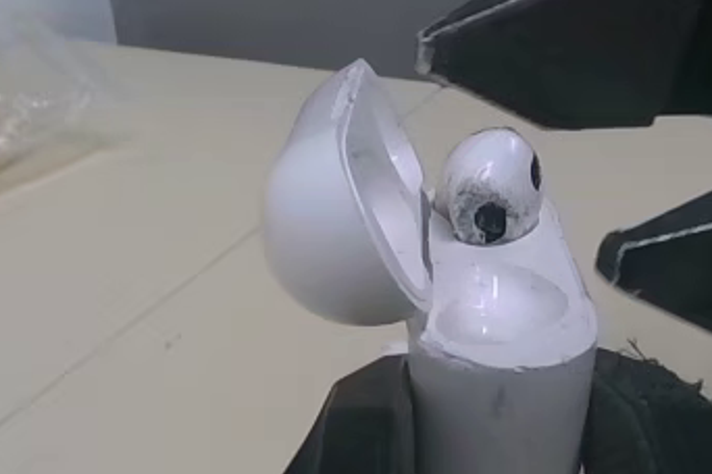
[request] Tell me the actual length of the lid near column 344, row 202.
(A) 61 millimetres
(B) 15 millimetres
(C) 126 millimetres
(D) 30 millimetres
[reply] D
